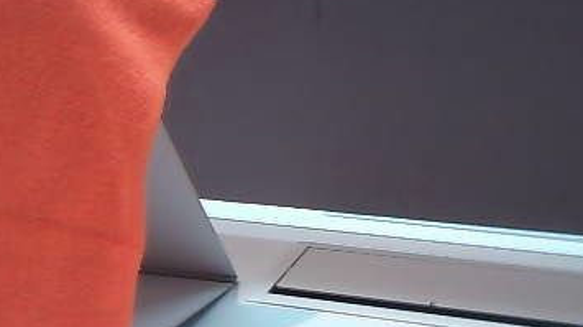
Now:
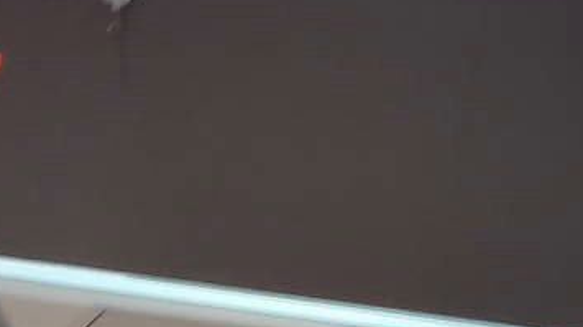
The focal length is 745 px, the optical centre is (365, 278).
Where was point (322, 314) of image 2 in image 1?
[525, 243]
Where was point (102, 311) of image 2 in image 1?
[309, 245]
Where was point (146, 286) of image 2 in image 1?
[348, 221]
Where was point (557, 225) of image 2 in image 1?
out of view
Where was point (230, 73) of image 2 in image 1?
out of view
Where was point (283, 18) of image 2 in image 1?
out of view
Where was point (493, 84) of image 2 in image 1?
out of view
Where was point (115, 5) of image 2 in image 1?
out of view
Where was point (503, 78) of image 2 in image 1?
out of view
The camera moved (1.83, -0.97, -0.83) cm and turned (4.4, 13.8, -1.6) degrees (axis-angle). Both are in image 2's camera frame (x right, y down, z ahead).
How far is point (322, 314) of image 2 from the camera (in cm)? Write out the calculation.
Same point in image 1: (525, 243)
Lens distortion: small
Corrected for the turn = (525, 243) rotated by (-4.4, -13.8, 1.6) degrees = (343, 303)
Parallax in x = 343 - 322 = 21 px
Pixels from centre = 343 - 365 = -22 px
Depth = (focal length * move right - pixels from centre * move ahead) / parallax = (745 * 1.83 - (-22) * (-0.83)) / 21 = (1363.35 - 18.26) / 21 = 1345.09 / 21 = 64.1 cm
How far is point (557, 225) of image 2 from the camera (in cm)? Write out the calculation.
Same point in image 1: out of view, so can't triangulate
Estimated depth: about 60.3 cm
